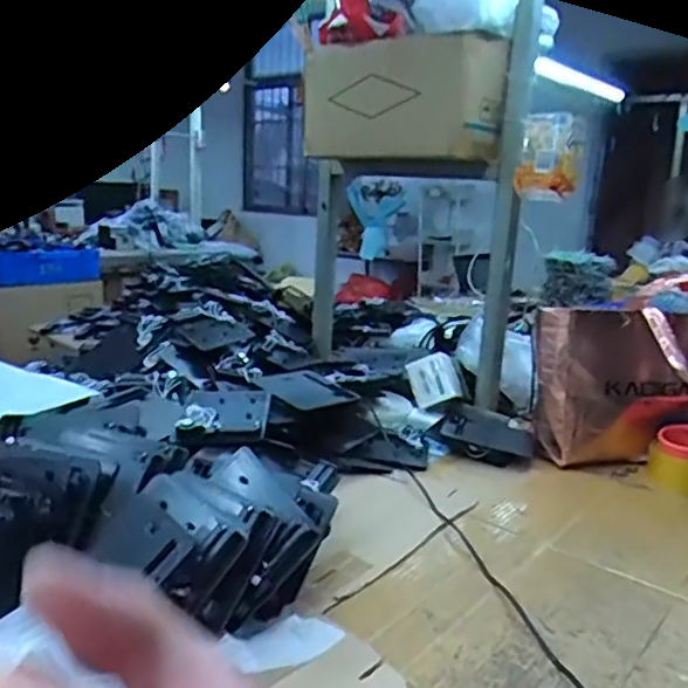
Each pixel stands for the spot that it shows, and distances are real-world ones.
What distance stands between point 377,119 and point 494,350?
0.436 metres

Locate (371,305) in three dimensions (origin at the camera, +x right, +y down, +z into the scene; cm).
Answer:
(7.5, -10.4, 183.3)

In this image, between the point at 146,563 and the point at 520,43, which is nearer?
the point at 146,563

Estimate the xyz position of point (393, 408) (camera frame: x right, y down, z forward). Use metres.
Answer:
(0.085, 0.111, 1.150)

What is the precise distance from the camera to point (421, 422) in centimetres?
114.2

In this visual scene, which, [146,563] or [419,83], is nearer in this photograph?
[146,563]

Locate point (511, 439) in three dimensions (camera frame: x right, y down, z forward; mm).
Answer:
(267, 152, 1071)

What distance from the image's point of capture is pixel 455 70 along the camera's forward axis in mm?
1029

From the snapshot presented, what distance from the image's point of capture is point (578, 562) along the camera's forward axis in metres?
0.740

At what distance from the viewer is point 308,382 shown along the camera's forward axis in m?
1.036

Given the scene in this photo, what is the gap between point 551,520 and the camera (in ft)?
2.747

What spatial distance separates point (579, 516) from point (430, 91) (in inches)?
26.36

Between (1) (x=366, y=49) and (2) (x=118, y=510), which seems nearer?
(2) (x=118, y=510)

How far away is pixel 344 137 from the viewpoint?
119.1 centimetres

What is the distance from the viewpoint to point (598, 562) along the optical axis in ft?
2.455

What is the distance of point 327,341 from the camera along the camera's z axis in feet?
4.620

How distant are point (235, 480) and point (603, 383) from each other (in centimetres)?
62.0

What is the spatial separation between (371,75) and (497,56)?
0.658 feet

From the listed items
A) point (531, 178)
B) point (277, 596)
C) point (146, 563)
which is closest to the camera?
point (146, 563)

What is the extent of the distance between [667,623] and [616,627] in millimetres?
56

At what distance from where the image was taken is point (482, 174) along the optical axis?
3.596ft

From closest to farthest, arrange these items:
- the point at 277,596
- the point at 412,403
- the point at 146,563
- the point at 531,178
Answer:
the point at 146,563, the point at 277,596, the point at 531,178, the point at 412,403

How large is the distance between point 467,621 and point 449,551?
0.132 metres
